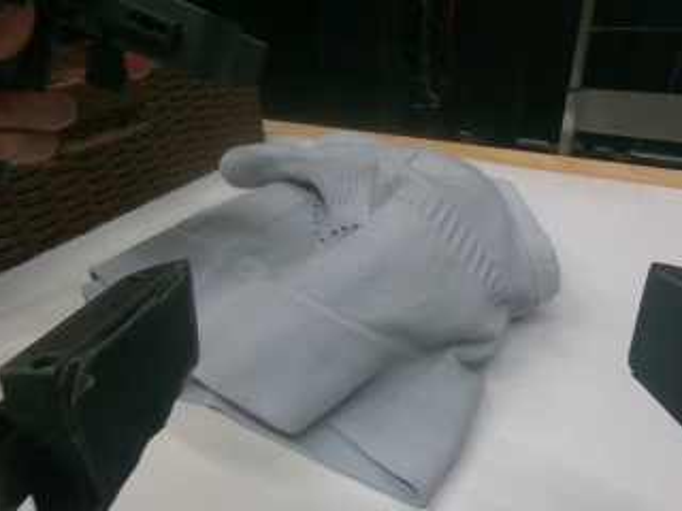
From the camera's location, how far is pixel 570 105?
157.4 centimetres

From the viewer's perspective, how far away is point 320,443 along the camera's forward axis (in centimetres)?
20.9

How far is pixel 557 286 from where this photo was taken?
23.7 cm

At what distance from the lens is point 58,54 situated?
0.219 meters

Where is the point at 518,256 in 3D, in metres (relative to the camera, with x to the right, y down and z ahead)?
(0.092, 0.001, 0.234)

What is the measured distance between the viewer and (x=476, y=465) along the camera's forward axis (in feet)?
0.631

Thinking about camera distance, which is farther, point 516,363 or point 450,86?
point 450,86

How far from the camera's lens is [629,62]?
1.455 meters

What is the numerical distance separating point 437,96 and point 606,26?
2.203ft

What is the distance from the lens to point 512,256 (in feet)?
0.760

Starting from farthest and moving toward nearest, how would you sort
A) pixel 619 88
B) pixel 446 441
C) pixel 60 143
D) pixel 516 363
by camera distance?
pixel 619 88 → pixel 60 143 → pixel 516 363 → pixel 446 441

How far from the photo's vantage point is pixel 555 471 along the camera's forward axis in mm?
185

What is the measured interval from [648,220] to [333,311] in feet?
0.921

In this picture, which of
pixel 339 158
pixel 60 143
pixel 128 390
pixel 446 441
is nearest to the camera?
pixel 128 390

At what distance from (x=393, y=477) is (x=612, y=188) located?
33.2 cm

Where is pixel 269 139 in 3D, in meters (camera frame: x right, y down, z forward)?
(-0.089, -0.146, 0.589)

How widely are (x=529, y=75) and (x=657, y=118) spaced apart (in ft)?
1.475

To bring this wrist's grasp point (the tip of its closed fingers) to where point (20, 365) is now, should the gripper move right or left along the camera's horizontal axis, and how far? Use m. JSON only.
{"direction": "left", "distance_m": 0.054}

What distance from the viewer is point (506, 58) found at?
1.681m

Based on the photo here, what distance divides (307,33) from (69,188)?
1.471 m

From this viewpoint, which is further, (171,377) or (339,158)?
(339,158)

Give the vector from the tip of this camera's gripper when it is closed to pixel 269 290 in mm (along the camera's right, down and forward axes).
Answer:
(-48, 10, 107)

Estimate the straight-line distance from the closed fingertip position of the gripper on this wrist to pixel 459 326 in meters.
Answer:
0.115

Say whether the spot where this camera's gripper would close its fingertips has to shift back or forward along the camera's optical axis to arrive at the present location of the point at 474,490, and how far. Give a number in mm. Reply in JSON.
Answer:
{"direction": "forward", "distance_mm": 71}

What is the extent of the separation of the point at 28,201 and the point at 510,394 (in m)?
0.375

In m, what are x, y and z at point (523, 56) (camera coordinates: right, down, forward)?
(0.660, -0.721, 1.634)

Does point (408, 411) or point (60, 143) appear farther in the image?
point (60, 143)
